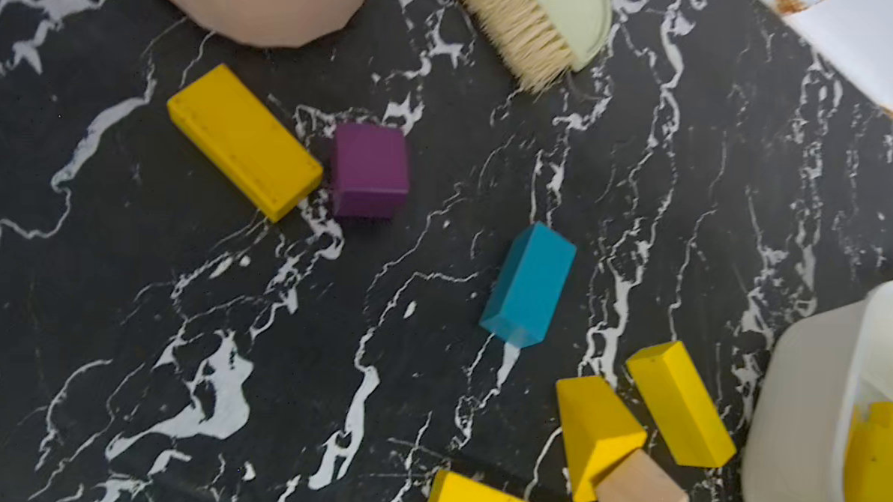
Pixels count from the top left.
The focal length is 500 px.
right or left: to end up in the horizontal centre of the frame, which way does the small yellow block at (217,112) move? right
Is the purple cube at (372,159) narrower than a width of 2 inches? Yep.
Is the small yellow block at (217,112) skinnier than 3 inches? Yep.
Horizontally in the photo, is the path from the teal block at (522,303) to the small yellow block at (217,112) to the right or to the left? left
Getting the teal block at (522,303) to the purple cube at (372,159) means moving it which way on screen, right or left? left
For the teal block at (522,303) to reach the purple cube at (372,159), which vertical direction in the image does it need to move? up
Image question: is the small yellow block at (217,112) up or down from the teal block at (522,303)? up
